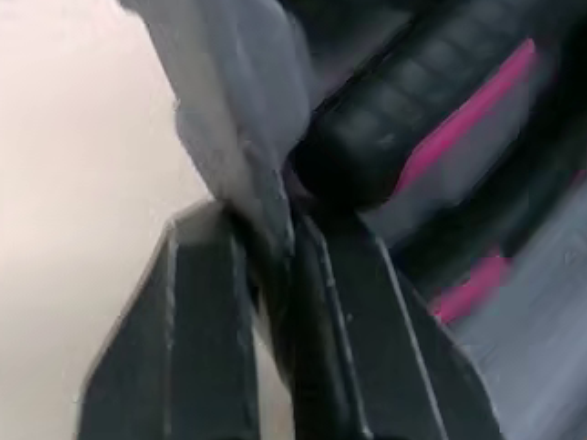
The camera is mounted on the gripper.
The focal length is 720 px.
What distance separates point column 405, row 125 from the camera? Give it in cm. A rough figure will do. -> 9 cm
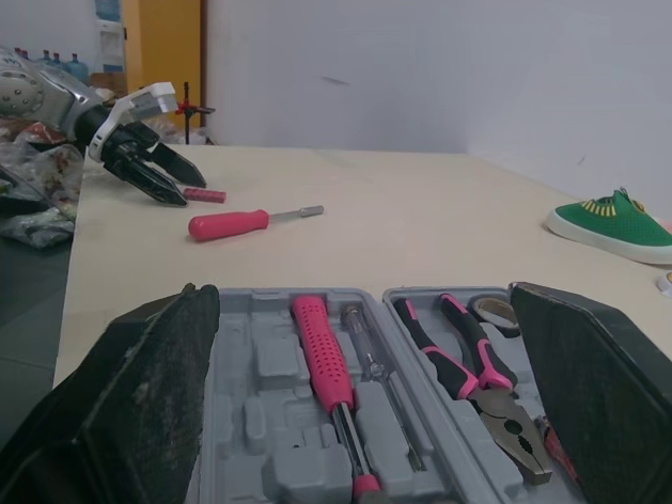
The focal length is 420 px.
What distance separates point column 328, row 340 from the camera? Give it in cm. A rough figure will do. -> 25 cm
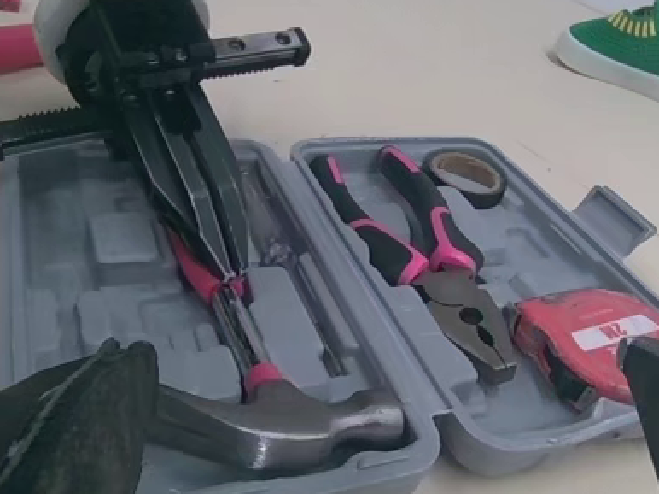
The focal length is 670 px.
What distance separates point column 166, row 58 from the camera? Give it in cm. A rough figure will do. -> 24 cm
